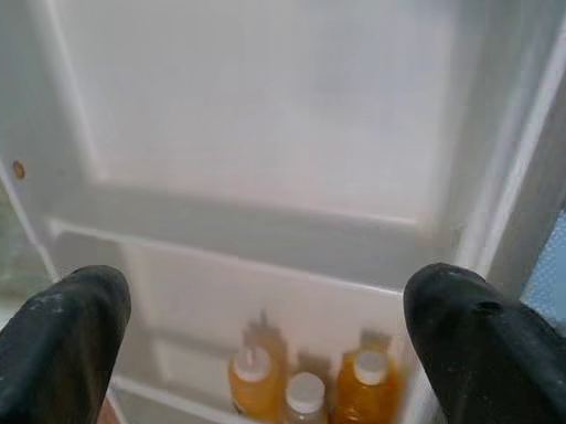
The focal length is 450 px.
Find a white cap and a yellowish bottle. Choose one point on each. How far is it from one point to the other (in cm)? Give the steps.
White cap: pixel (306, 389), depth: about 48.0 cm
Yellowish bottle: pixel (256, 378), depth: about 48.0 cm
Difference in the image plane: about 5.5 cm
Depth difference = 48.0 - 48.0 = 0.0 cm
Total distance = sqrt(difference in the image plane^2 + depth difference^2) = sqrt(5.5^2 + 0.0^2) = 5.5 cm
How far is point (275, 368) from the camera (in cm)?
49.0
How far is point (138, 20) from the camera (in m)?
0.316
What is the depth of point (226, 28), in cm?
29.7
